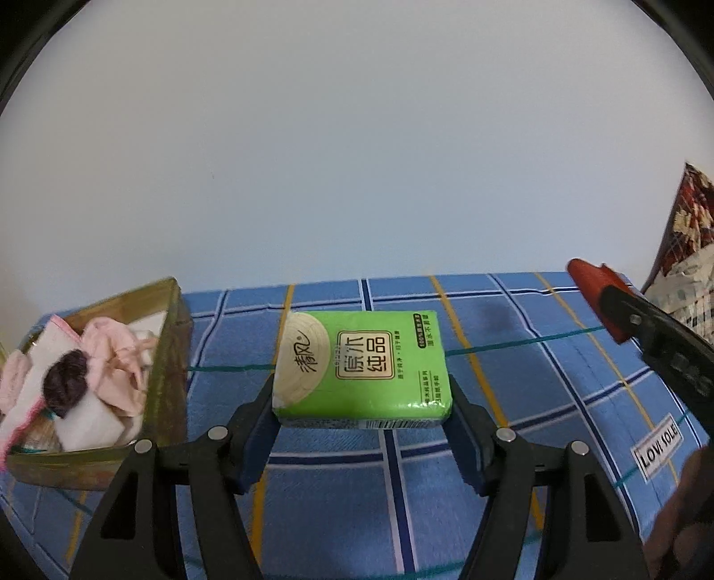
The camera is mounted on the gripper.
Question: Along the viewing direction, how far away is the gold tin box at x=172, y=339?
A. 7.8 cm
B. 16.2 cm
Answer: B

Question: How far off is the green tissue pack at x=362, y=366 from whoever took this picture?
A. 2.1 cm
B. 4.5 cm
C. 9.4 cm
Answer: C

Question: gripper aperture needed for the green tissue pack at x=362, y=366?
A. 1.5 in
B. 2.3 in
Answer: B

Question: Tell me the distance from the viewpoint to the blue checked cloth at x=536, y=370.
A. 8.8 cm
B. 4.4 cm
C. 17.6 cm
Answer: C

